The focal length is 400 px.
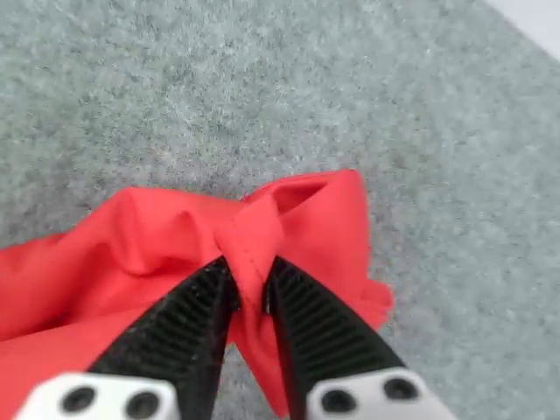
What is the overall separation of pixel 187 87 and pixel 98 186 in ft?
0.20

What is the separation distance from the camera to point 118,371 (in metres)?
0.08

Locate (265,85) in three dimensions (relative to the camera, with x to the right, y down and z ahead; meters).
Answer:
(-0.005, -0.062, 0.205)

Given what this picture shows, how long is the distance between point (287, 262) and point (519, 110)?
22.6 cm

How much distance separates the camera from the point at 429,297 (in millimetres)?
235

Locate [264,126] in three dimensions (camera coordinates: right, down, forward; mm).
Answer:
(-5, -40, 204)

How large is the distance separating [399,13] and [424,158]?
0.288 ft

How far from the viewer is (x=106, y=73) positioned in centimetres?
17.9

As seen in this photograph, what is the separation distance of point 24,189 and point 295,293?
12.5 centimetres

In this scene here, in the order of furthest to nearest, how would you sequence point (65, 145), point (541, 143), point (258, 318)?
1. point (541, 143)
2. point (65, 145)
3. point (258, 318)

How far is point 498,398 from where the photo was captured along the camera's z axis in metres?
0.25

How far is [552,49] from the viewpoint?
0.30 metres

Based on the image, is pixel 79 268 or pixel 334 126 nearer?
pixel 79 268

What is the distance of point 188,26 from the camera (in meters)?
0.19

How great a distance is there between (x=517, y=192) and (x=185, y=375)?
25.8 centimetres

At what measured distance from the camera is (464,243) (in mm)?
246

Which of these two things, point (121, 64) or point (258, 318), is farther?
point (121, 64)

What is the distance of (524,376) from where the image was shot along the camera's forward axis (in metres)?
0.26

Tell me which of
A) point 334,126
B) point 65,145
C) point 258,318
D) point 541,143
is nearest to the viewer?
point 258,318

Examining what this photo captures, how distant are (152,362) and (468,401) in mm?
229

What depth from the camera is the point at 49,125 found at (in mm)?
170

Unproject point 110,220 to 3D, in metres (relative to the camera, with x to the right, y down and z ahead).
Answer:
(-0.062, 0.006, 0.150)

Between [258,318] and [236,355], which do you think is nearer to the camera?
[258,318]
